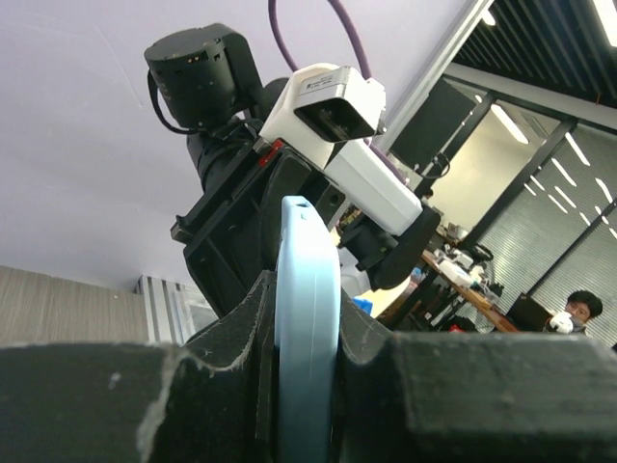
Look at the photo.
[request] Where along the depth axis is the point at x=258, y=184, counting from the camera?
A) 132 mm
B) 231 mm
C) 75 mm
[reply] B
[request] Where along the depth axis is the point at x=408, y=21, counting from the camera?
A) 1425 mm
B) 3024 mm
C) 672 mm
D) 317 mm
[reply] C
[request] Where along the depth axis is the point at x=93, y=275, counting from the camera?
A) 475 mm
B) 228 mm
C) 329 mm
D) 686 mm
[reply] D
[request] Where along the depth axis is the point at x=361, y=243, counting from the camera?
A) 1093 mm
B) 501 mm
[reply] B
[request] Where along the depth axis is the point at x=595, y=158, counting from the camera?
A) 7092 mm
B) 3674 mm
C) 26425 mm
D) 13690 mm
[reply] B
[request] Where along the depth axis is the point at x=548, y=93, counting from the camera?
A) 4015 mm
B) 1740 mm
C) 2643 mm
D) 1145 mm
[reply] A
